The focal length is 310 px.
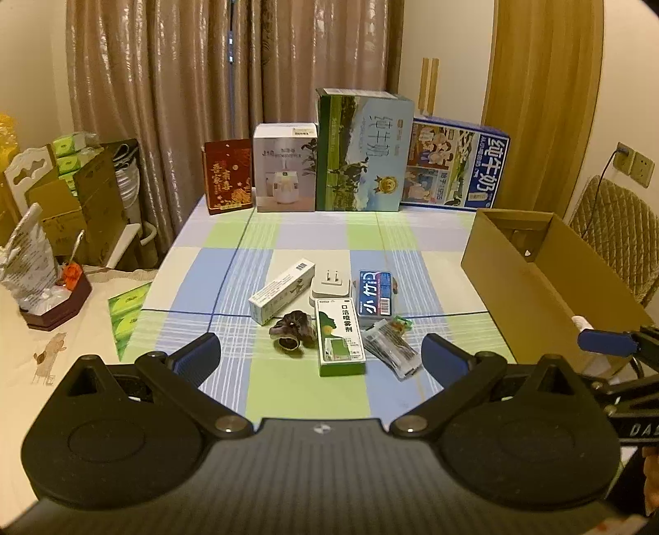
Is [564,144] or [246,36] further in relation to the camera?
[246,36]

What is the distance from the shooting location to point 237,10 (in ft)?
3.32

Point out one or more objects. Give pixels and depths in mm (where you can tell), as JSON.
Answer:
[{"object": "open cardboard box", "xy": [535, 284], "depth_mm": 336}, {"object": "small green candy", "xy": [402, 323], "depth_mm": 430}, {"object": "flat green-and-white spray box", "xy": [340, 336], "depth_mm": 383}, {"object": "blue tissue pack", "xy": [376, 297], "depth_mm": 437}, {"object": "table", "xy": [288, 239], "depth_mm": 606}, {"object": "crinkled clear sachet", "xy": [391, 345]}]

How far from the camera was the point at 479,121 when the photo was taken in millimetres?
707

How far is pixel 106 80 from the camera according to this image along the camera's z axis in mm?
1132

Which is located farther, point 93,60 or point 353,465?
point 93,60

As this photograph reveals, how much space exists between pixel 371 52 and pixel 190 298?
1388 millimetres

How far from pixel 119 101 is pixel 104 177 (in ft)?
1.89

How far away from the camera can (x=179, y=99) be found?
1.26 metres

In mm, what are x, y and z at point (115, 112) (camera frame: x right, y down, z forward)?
(-1115, -806, 1248)

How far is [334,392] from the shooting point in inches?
13.71

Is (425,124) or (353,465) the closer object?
(353,465)

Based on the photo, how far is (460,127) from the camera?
618mm

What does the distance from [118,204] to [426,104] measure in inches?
53.57

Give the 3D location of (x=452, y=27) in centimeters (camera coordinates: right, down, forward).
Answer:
(42.8, -76.1, 72.1)

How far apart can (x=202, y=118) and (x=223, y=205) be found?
3.188ft

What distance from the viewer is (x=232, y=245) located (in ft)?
1.90

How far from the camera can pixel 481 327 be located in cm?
43.5
